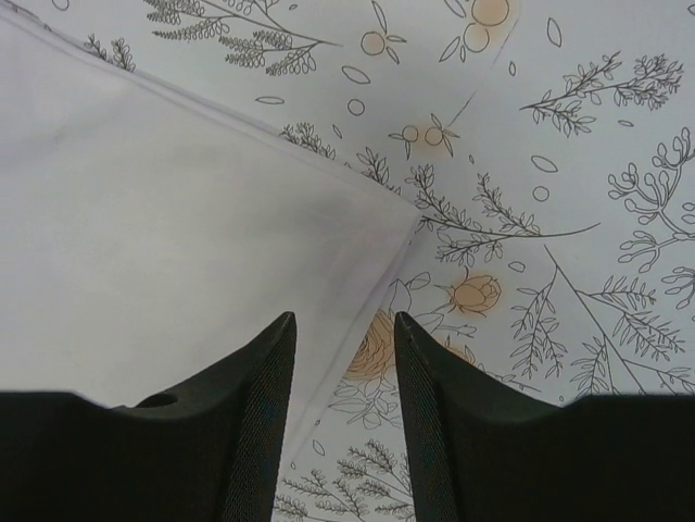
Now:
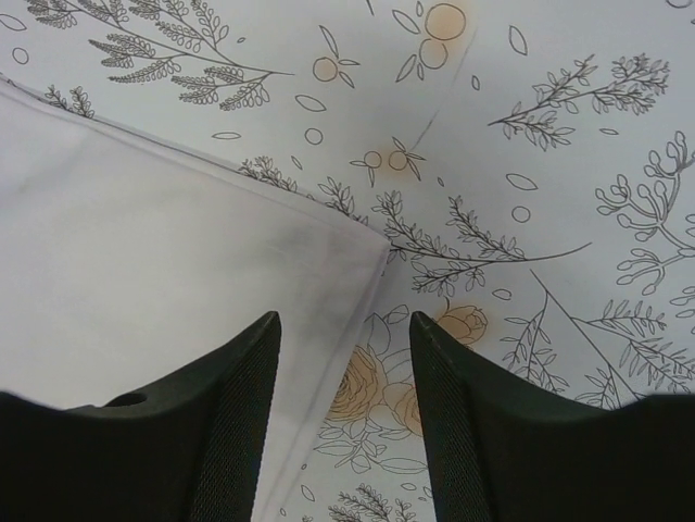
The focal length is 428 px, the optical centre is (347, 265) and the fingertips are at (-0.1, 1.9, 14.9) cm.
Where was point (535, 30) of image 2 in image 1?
[572, 26]
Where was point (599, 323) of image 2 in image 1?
[599, 296]
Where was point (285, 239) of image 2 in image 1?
[319, 205]
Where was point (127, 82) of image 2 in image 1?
[173, 38]
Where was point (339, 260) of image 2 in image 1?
[370, 228]
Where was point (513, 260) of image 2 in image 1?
[529, 235]
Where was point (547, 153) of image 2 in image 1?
[570, 139]
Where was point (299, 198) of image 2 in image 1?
[336, 165]
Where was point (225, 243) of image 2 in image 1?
[260, 205]
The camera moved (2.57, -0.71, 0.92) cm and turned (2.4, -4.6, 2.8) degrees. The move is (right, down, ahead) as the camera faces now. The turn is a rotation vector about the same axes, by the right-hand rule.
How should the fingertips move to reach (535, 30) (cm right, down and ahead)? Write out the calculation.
Match in image 1: (572, 26)
Lens distortion: small
With the camera's turn undone = (572, 26) rotated by (-2.4, 4.6, -2.8) degrees = (600, 27)
Parallax in x = 600 - 535 = 65 px
Pixels from centre = 600 - 347 = 253 px
Depth = (focal length * move right - pixels from centre * move ahead) / parallax = (428 * 2.57 - 253 * 0.92) / 65 = (1099.96 - 232.76) / 65 = 867.2 / 65 = 13.3 cm
Right of the camera = (x - centre x) * depth / focal length = (535 - 347) * 13.3 / 428 = 5.8 cm
Down from the camera = (y - centre y) * depth / focal length = (30 - 265) * 13.3 / 428 = -7.3 cm
From the fingertips = (right, down, depth) - fingertips = (5.8, -7.3, 13.3) - (-0.1, 1.9, 14.9) = (5.9, -9.2, -1.6) cm
Between the fingers? no
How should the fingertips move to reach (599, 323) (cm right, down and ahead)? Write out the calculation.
Match in image 1: (599, 296)
Lens distortion: small
With the camera's turn undone = (599, 296) rotated by (-2.4, 4.6, -2.8) degrees = (650, 302)
Parallax in x = 650 - 599 = 51 px
Pixels from centre = 650 - 347 = 303 px
Depth = (focal length * move right - pixels from centre * move ahead) / parallax = (428 * 2.57 - 303 * 0.92) / 51 = (1099.96 - 278.76) / 51 = 821.2 / 51 = 16.1 cm
Right of the camera = (x - centre x) * depth / focal length = (599 - 347) * 16.1 / 428 = 9.5 cm
Down from the camera = (y - centre y) * depth / focal length = (323 - 265) * 16.1 / 428 = 2.2 cm
From the fingertips = (right, down, depth) - fingertips = (9.5, 2.2, 16.1) - (-0.1, 1.9, 14.9) = (9.6, 0.3, 1.2) cm
Between the fingers? no
